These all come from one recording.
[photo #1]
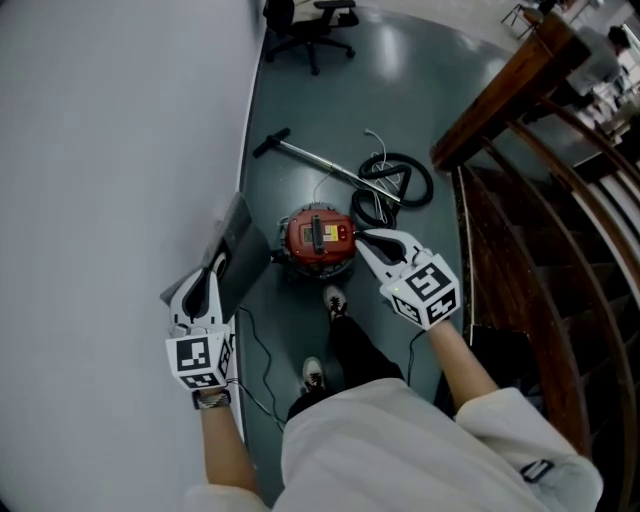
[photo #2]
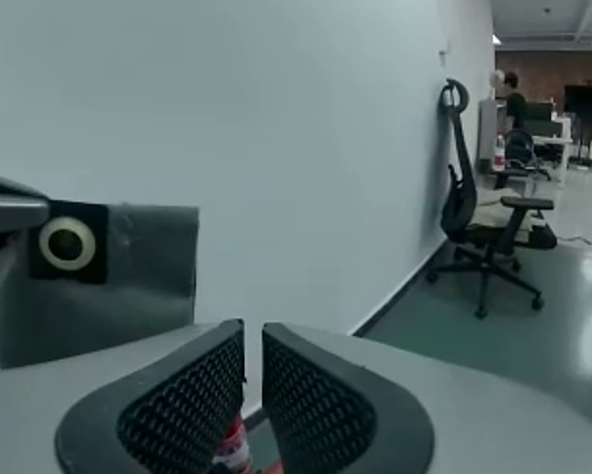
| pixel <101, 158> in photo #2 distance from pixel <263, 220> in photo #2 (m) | 0.407 |
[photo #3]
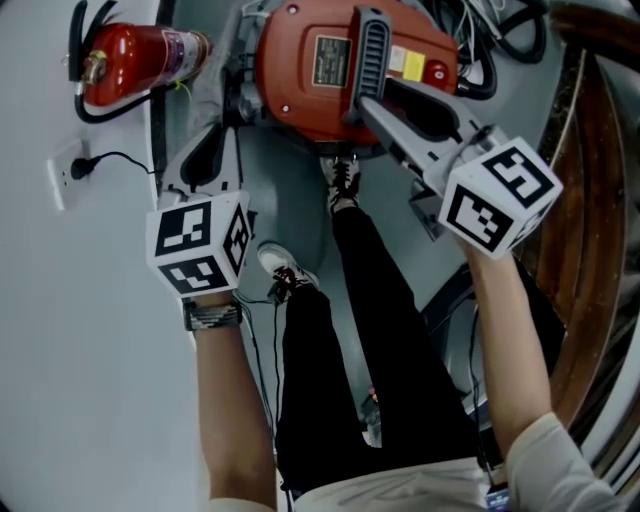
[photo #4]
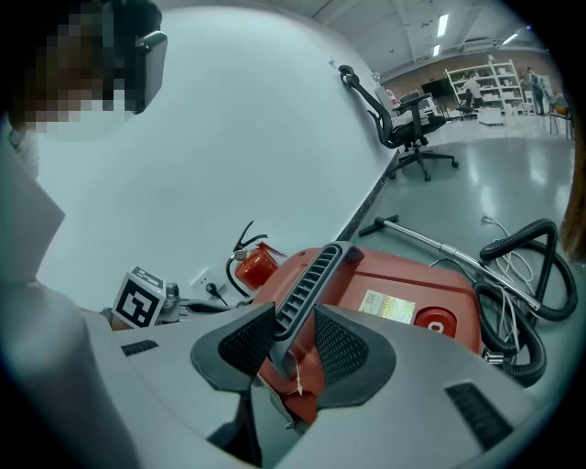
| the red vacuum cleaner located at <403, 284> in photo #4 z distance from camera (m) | 0.101 |
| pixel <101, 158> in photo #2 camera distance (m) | 0.416 |
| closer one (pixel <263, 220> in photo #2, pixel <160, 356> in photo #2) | pixel <160, 356> in photo #2 |
